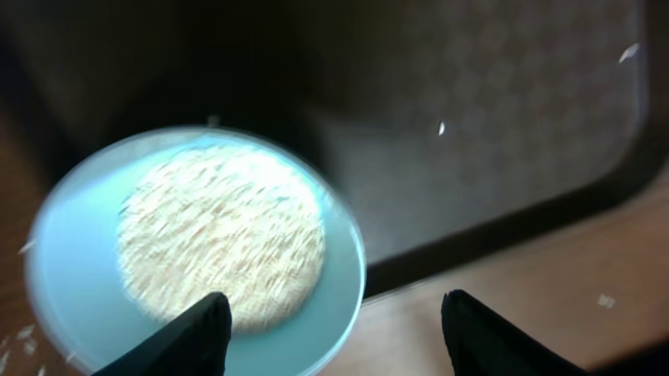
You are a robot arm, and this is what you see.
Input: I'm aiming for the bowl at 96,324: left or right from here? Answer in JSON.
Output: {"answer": "left"}
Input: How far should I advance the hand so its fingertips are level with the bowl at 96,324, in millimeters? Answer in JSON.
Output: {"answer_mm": 26}
